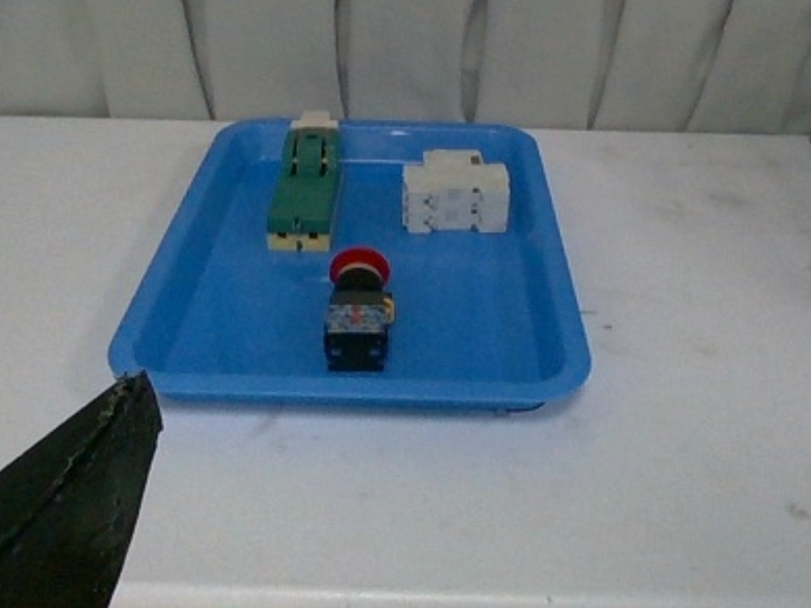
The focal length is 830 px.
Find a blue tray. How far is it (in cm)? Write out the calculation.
Location: (488, 347)
Opposite edges: (155, 259), (569, 270)
Apparent size = √((569 - 155)² + (270 - 259)²) = 414 px
Real size ≈ 26.4 cm
Distance = focal length · real size / apparent size = 830 · 26.4 / 414 = 52.9 cm
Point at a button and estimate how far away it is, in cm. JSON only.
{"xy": [357, 308], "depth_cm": 47.8}
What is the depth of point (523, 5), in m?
0.685
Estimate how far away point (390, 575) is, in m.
0.377
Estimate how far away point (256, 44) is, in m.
0.721
